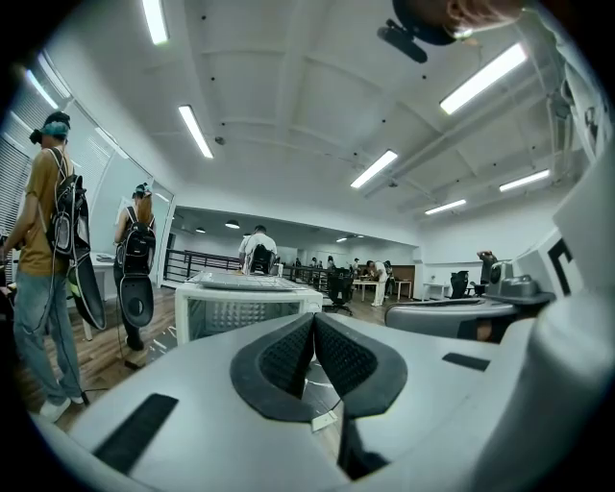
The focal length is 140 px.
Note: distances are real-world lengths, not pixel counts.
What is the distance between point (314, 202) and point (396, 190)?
259.0 cm

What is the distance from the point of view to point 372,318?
2917 millimetres

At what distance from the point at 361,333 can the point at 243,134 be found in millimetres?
3843

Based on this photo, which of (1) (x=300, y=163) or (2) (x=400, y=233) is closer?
(1) (x=300, y=163)

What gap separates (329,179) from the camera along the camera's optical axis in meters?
3.895

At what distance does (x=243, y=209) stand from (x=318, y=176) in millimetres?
2177

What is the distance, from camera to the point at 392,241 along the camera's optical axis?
4.785 meters

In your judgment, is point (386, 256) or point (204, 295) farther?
point (386, 256)

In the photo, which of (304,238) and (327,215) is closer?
(327,215)

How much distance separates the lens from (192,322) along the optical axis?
1.005 ft

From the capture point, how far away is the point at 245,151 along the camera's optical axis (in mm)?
2953

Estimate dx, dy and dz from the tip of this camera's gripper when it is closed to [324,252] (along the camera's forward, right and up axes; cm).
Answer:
(487.3, 47.0, -23.3)

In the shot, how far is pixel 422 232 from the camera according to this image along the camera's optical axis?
5.229m

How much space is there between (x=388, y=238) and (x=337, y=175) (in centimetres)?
278.9

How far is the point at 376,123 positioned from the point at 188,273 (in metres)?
5.307

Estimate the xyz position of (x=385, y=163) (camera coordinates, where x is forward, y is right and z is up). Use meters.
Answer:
(2.136, 1.287, 1.374)

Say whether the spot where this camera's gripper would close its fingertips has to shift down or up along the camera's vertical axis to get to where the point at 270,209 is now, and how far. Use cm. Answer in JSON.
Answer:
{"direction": "up", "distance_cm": 94.0}

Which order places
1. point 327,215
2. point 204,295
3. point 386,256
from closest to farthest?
point 204,295 < point 327,215 < point 386,256

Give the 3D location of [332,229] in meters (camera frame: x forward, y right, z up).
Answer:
(4.048, 0.607, 0.419)

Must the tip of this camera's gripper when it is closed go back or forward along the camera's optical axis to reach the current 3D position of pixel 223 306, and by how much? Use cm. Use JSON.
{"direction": "forward", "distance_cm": 40.5}

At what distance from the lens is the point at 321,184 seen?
3954 millimetres

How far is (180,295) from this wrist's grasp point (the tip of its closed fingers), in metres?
0.357

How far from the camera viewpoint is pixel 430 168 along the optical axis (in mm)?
2755

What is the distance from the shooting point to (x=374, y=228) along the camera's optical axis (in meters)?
4.522

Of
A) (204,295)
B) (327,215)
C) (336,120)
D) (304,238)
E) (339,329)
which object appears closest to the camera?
(339,329)

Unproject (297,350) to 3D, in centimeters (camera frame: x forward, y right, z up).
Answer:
(8.3, -0.9, -7.1)

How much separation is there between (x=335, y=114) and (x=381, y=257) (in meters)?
5.050
